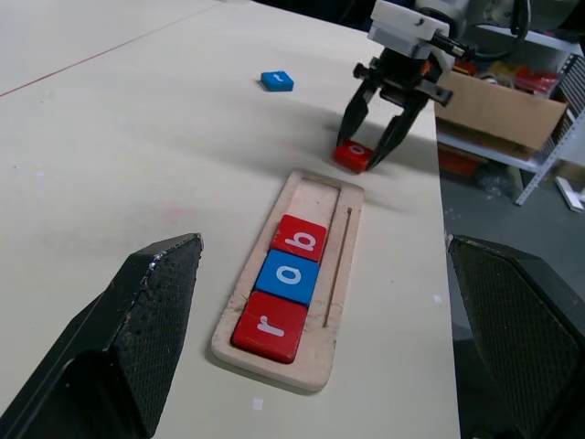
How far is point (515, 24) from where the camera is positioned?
0.28m

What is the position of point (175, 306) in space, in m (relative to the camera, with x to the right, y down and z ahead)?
(-0.027, 0.020, 0.082)

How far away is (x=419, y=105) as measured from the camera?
31.8 centimetres

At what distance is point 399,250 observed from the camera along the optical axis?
0.26 m

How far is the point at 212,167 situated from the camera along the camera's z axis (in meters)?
0.29

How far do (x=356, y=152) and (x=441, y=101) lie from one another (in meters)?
0.08

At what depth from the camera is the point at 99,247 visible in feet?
0.70

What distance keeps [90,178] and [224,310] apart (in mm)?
146

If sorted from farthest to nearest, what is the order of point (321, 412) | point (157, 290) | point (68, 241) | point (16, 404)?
point (68, 241) → point (321, 412) → point (157, 290) → point (16, 404)

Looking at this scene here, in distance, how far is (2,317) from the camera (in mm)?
174

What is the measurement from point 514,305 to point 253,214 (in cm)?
20.5

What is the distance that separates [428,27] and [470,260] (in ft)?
0.73

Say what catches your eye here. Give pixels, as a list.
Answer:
- cardboard box (498, 104)

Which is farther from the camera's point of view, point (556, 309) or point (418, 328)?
point (418, 328)

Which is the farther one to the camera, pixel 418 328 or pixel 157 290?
pixel 418 328

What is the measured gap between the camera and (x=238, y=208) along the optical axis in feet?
0.87

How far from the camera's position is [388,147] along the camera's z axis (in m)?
0.33

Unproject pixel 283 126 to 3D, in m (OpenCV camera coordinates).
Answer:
(-0.011, -0.095, 0.367)
